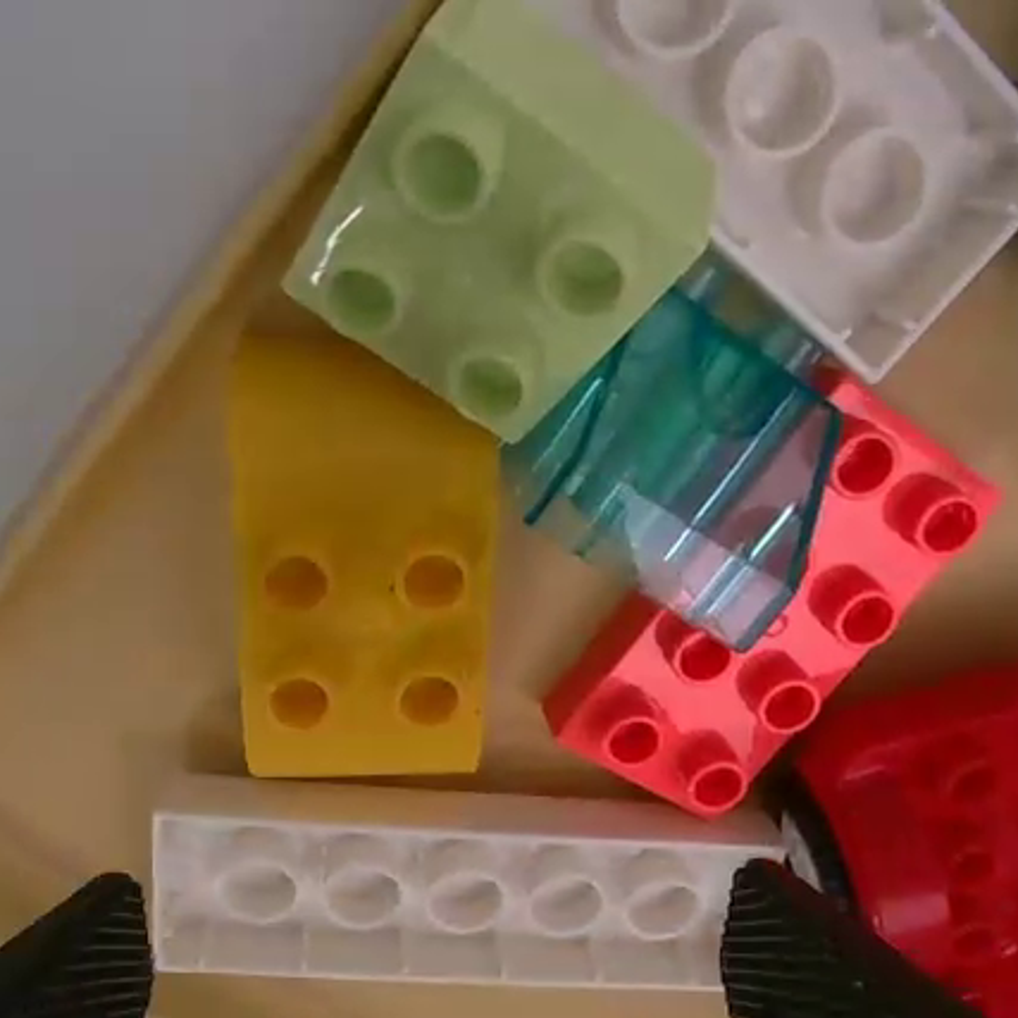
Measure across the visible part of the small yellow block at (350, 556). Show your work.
Real span ≈ 3.2 cm
Opposite edges: (237, 556), (492, 556)
Span in pixels = 492 - 237 = 255 px
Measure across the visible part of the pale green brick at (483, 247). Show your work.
Real span ≈ 3.9 cm
Opposite edges: (397, 367), (611, 74)
Span in pixels = sqrt((611 - 397)^2 + (367 - 74)^2) = 363 px
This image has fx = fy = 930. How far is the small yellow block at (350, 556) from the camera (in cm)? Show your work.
Depth = focal length * real span / span in pixels = 930 * 3.2 / 255 = 11.7 cm
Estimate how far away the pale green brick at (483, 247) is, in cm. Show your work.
Depth = focal length * real span / span in pixels = 930 * 3.9 / 363 = 10.0 cm
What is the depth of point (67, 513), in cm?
13.4
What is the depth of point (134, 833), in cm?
15.7
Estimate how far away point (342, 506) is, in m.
0.116
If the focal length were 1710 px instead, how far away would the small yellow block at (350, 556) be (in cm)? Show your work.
Depth = focal length * real span / span in pixels = 1710 * 3.2 / 255 = 21.5 cm
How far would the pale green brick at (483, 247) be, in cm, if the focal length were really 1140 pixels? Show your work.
Depth = focal length * real span / span in pixels = 1140 * 3.9 / 363 = 12.2 cm
